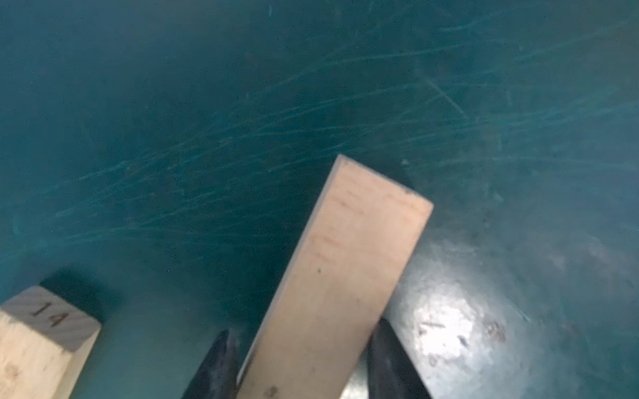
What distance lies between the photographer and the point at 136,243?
10.6cm

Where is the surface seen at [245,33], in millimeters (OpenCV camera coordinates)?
(-21, -44, 94)

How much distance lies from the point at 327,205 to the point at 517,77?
61 millimetres

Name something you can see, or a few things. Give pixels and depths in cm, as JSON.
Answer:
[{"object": "flat bar", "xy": [337, 283], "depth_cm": 9.2}]

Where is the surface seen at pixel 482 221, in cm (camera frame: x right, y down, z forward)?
(4.4, 0.5, 10.5)

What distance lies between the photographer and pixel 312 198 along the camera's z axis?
4.04 inches

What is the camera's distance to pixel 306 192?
102 mm

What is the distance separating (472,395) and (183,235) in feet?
0.31

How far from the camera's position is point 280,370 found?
96mm

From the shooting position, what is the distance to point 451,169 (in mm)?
102

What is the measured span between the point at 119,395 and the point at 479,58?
5.62 inches

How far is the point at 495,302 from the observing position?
4.30 inches

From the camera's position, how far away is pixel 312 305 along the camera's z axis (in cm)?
9.3

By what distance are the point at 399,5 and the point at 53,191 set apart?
11.5 cm

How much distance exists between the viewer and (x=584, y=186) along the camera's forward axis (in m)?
0.10
